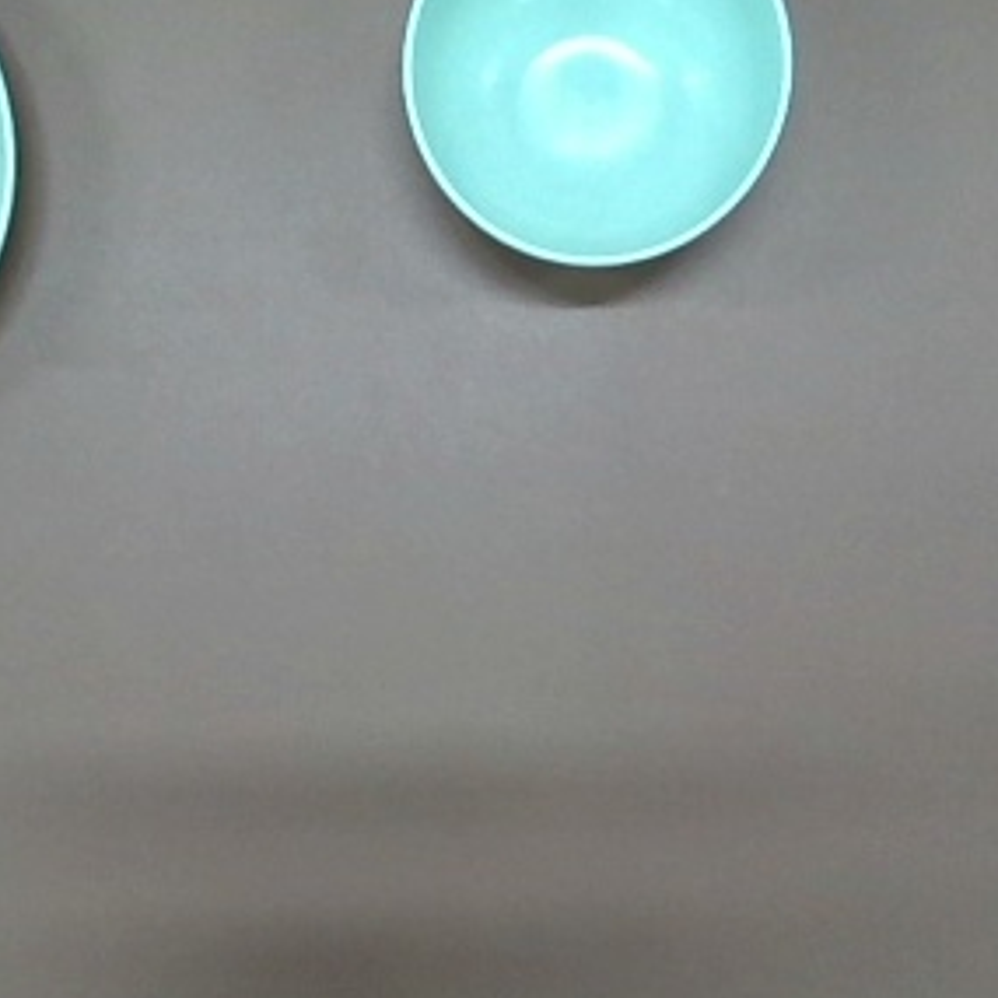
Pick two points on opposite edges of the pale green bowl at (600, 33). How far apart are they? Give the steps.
Actual size ≈ 13.8 cm
Edges: (404, 64), (789, 64)
Size in pixels = 789 − 404 = 385 px
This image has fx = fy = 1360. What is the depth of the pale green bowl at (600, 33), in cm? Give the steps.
Distance = focal length × actual size / size in pixels = 1360 × 13.8 / 385 = 48.7 cm
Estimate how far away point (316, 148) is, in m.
0.527
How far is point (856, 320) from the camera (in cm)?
53.6
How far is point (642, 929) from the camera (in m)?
0.565
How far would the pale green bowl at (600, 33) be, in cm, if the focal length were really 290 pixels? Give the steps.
Distance = focal length × actual size / size in pixels = 290 × 13.8 / 385 = 10.4 cm
